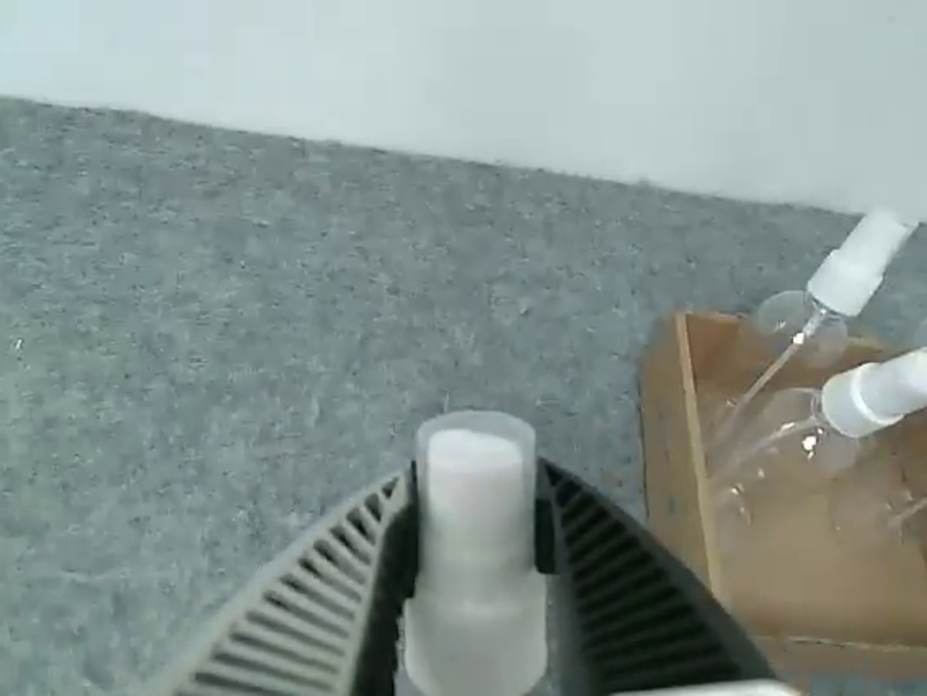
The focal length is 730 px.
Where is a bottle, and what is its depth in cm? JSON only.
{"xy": [800, 325], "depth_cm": 35.2}
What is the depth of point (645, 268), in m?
0.47
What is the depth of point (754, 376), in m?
0.38
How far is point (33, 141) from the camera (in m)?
0.41
